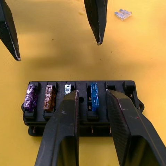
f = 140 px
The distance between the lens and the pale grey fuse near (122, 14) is 202 mm.
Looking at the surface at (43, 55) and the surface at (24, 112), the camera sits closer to the surface at (24, 112).
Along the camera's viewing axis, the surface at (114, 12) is 206 mm out.
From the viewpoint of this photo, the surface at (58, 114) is 68 mm away.
